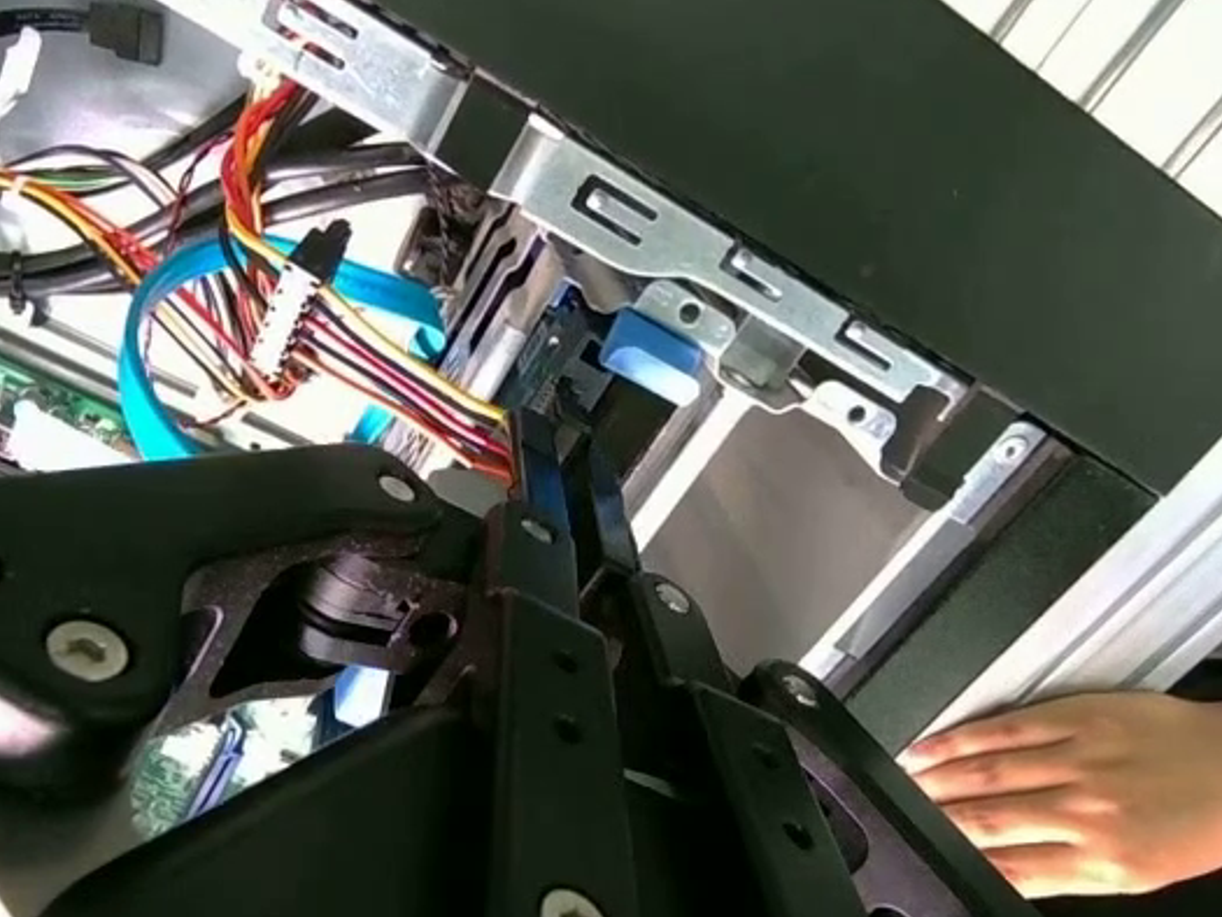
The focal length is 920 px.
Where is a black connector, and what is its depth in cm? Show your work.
Location: (129, 31)
Edges: (86, 26), (164, 39)
Apparent span = sqrt((164 - 86)^2 + (39 - 26)^2) = 79 px
Real span ≈ 2.1 cm
Distance from the camera = focal length * real span / apparent span = 920 * 2.1 / 79 = 24.5 cm
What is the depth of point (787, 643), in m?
0.21
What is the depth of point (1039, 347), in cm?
13.8
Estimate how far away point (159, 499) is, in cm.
9.0
